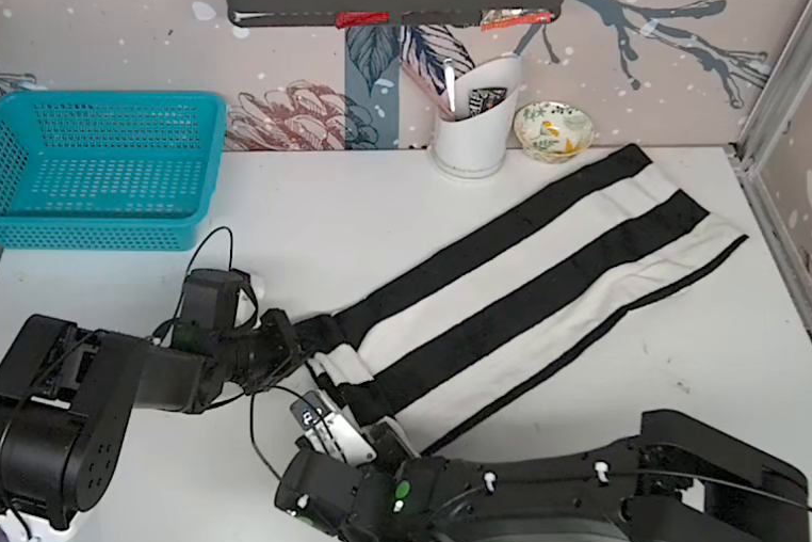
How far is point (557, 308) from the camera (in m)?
1.040
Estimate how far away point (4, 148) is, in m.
1.175
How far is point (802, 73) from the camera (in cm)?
112.4
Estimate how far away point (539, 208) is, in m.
1.153
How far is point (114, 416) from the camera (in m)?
0.545
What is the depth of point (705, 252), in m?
1.082
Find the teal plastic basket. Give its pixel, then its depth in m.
(39, 171), 1.230 m
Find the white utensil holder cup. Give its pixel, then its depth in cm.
(470, 142), 115.9 cm
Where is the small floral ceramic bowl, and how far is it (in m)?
(546, 129), 1.260 m
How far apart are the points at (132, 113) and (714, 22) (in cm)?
86.7
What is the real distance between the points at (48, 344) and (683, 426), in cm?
44.5
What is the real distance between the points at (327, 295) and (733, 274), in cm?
55.9
